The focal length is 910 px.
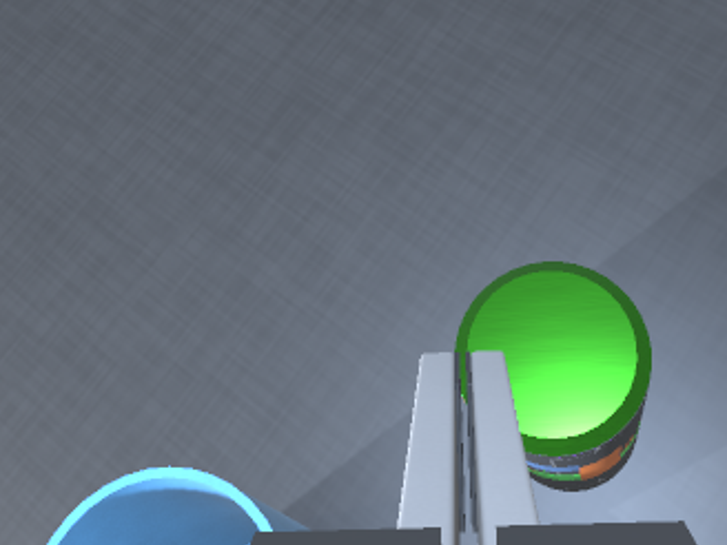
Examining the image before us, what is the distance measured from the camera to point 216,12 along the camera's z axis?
0.469 m

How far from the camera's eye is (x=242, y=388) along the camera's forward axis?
0.404 meters

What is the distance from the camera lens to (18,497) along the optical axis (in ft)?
1.361

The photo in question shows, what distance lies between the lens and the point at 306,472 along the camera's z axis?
38.6 cm

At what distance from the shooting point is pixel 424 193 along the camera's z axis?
41.0 centimetres

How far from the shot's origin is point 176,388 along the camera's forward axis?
41.2cm

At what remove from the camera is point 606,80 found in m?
0.404

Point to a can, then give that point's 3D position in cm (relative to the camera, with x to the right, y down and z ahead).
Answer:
(566, 368), at (5.4, 2.5, 23.8)

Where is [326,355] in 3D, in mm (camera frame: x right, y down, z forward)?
(-15, 35, 399)

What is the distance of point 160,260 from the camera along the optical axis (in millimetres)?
433
